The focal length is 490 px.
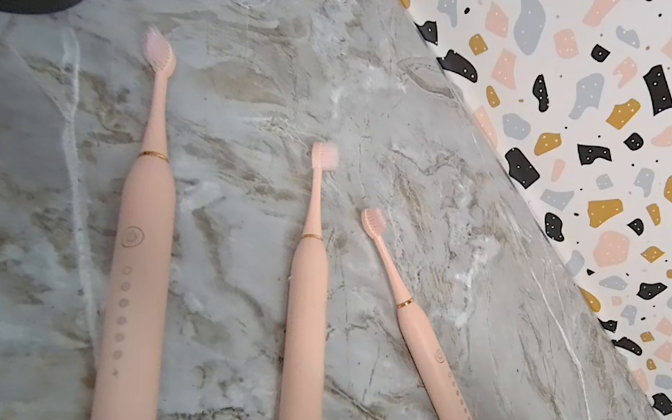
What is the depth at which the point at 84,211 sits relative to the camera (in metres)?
0.29

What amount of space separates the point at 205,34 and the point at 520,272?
384 millimetres

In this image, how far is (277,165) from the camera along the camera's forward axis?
376 mm

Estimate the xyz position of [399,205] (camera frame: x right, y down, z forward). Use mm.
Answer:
(58, -3, 448)

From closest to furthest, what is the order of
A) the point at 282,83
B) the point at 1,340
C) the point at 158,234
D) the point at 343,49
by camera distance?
the point at 1,340, the point at 158,234, the point at 282,83, the point at 343,49

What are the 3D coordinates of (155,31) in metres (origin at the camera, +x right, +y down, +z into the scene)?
(-0.094, -0.092, 0.329)

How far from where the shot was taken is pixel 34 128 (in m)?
0.29

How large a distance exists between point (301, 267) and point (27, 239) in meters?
0.13

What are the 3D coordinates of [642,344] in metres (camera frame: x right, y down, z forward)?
(0.491, 0.203, 0.692)

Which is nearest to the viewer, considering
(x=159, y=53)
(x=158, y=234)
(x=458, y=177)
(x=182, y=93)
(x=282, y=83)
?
(x=158, y=234)

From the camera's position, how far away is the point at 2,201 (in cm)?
27.0

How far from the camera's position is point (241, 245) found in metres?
0.33

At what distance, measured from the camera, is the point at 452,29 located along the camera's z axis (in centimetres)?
59.8

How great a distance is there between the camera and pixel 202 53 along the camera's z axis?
0.37 m

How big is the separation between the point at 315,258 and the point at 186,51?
0.15 metres

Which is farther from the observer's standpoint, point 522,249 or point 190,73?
point 522,249

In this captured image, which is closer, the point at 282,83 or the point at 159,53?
the point at 159,53

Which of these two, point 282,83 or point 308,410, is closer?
point 308,410

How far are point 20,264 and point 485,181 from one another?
1.421 ft

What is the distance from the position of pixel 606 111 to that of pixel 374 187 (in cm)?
32.7

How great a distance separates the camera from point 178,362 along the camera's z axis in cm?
28.5

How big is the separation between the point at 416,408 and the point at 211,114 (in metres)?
0.24

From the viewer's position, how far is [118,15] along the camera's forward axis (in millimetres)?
343
